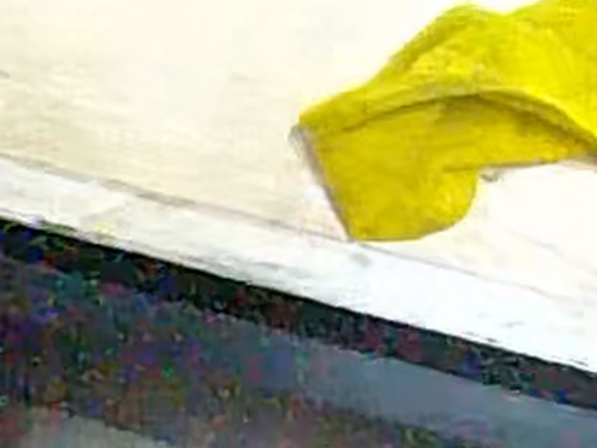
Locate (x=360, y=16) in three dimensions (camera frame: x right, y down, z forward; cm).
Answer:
(1.9, -6.4, 39.6)

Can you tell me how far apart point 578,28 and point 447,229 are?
7.4cm

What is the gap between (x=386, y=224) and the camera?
0.368m

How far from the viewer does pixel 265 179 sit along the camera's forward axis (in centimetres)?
37.9

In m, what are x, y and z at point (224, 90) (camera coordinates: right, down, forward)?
(-0.023, -0.040, 0.389)

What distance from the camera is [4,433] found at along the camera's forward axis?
0.990 meters

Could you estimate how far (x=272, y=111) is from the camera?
0.386 m

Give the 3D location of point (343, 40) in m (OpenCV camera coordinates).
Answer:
(0.014, -0.056, 0.394)

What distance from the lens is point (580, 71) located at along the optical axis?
38.0 centimetres

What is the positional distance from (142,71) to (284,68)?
0.142 feet

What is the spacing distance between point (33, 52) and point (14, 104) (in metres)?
0.018

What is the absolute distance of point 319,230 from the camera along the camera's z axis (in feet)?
1.228

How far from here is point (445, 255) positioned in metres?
0.371

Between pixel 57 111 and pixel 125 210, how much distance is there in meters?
0.039

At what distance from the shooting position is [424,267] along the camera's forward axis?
0.370m

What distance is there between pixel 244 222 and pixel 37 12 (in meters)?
0.096

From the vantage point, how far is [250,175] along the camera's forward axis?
0.380 meters

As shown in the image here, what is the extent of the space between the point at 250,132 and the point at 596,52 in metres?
0.106
